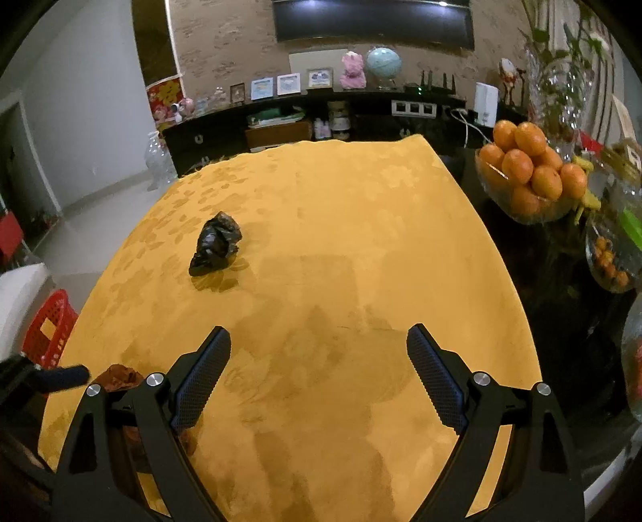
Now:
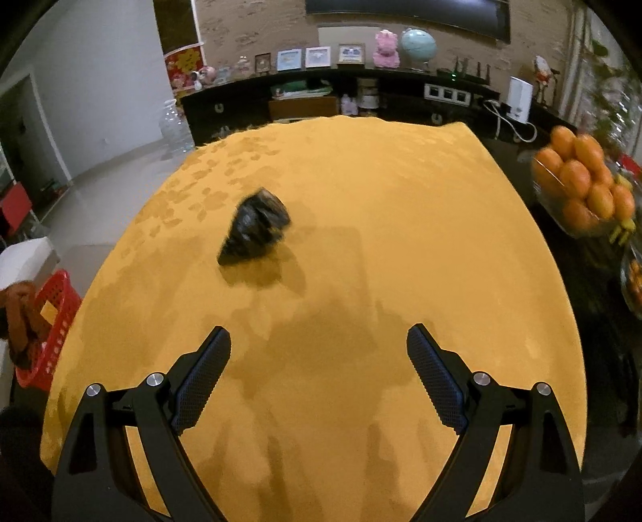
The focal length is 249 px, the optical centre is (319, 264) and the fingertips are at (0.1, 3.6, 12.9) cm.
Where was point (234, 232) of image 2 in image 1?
[200, 249]
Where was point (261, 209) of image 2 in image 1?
[220, 228]
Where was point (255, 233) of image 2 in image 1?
[216, 248]
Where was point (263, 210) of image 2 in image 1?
[222, 228]
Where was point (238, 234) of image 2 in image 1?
[204, 250]
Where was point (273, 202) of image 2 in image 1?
[229, 221]
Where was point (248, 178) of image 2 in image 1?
[219, 205]
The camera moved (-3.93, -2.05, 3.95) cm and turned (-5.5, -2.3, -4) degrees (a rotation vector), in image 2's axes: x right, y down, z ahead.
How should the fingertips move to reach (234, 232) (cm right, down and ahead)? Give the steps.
In image 1: (200, 249)
Lens distortion: too large to triangulate
Depth ≈ 19.7 cm
Right of the camera ≈ -7.1 cm
Down from the camera ≈ -2.6 cm
From the fingertips = (right, down, depth) − fingertips = (-7.1, -2.6, 19.7) − (0.1, 3.6, 12.9) = (-7.2, -6.2, 6.8) cm
Between the fingers? no
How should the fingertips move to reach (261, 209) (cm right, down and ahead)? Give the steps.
In image 1: (220, 228)
Lens distortion: too large to triangulate
Depth ≈ 19.3 cm
Right of the camera ≈ -4.7 cm
Down from the camera ≈ -4.4 cm
From the fingertips = (right, down, depth) − fingertips = (-4.7, -4.4, 19.3) − (0.1, 3.6, 12.9) = (-4.8, -8.0, 6.4) cm
Between the fingers? no
